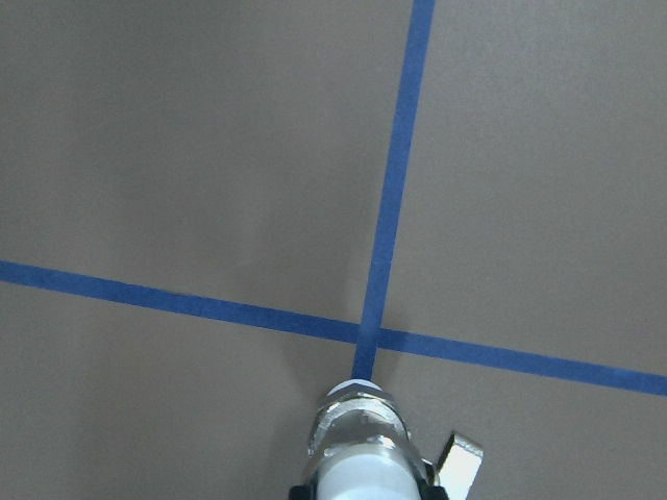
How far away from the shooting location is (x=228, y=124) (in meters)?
0.230

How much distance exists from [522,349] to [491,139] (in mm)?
104

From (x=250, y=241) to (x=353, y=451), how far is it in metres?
0.114

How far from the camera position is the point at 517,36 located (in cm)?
22.8

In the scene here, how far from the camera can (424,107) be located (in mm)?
230

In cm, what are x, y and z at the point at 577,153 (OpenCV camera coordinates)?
(11.7, -4.7, 23.2)

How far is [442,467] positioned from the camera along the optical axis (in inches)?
9.21

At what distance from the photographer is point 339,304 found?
0.774 feet

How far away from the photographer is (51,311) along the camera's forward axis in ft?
0.772

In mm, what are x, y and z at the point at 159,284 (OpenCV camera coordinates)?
(-84, 16, 235)

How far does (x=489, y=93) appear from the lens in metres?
0.230

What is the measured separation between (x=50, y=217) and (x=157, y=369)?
0.294ft

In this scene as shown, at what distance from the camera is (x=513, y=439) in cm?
24.1

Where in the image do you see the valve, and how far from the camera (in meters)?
(361, 459), 0.153 meters

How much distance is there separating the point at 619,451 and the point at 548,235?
0.115 meters
